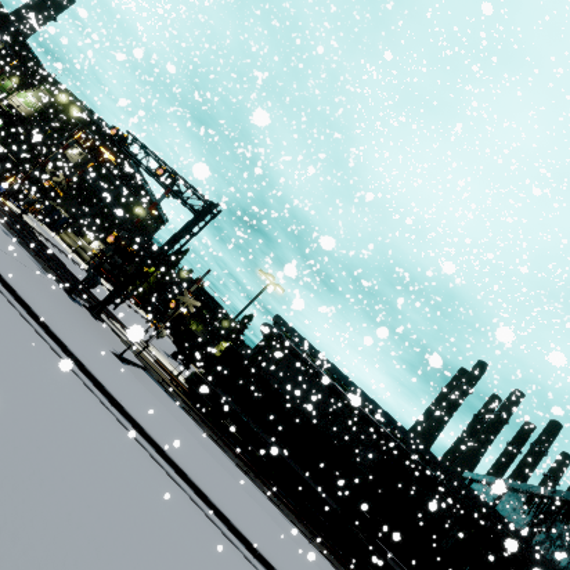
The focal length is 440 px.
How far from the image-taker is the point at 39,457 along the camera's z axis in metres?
6.97

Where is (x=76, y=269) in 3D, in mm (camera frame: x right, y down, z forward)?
(-20526, -1609, 43425)

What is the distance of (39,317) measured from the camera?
13.3 m

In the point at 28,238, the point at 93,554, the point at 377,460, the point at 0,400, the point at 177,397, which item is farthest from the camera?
the point at 377,460

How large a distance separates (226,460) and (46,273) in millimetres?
14060

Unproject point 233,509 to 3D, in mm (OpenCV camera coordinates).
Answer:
(-1537, 6576, 13060)

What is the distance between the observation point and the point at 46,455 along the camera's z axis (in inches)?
282

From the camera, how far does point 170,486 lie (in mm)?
11143

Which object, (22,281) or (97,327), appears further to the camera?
(97,327)

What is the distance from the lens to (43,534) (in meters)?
5.47

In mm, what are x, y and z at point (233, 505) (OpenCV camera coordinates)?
(-1588, 6668, 13491)

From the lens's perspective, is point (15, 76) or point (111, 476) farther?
point (15, 76)

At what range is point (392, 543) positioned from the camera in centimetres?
2480

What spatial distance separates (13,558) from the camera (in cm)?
473

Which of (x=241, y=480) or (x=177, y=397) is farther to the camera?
(x=177, y=397)

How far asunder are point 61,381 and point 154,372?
1273 centimetres

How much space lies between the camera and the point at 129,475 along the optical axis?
373 inches

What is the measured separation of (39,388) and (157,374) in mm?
14609

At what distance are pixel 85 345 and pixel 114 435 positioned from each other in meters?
5.44

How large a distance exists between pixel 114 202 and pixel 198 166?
69.5m

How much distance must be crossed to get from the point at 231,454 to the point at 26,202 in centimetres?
2902

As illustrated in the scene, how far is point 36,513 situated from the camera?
571cm

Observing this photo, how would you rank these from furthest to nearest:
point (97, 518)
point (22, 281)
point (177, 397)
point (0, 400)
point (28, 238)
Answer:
point (28, 238) → point (177, 397) → point (22, 281) → point (0, 400) → point (97, 518)
